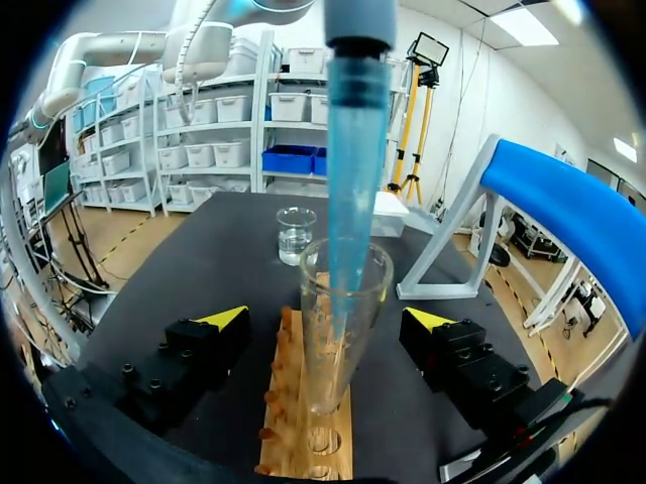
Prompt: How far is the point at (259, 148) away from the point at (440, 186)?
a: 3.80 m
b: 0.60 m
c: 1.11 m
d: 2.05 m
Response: d

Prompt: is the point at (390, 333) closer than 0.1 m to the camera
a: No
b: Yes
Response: a

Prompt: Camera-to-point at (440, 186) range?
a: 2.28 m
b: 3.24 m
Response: a

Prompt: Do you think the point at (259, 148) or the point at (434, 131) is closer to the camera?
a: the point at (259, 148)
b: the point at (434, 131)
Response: a

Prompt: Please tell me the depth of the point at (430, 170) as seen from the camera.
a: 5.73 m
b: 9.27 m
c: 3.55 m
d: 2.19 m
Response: d

